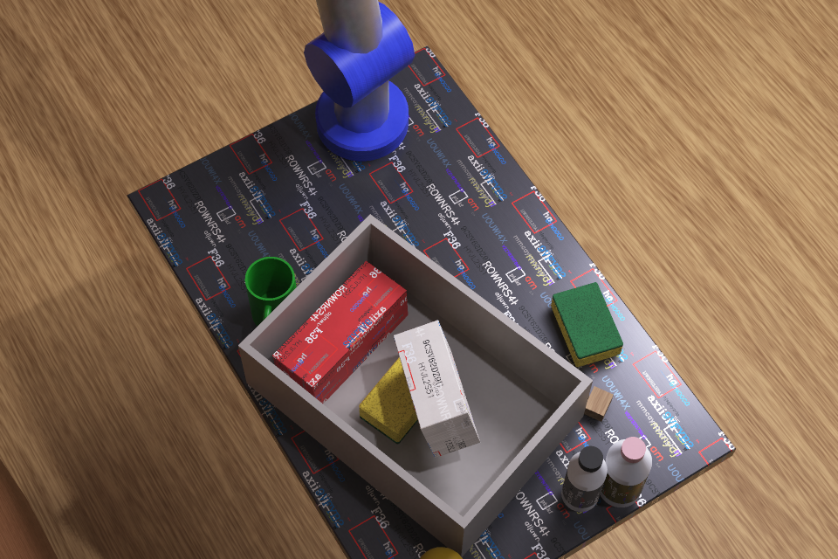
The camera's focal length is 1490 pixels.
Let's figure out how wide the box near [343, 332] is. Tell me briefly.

About 10 centimetres across.

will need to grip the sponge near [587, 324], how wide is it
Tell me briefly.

I'd put it at 7 centimetres.

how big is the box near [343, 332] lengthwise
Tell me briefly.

Probably 19 centimetres.

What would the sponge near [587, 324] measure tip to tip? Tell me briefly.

Maybe 11 centimetres.

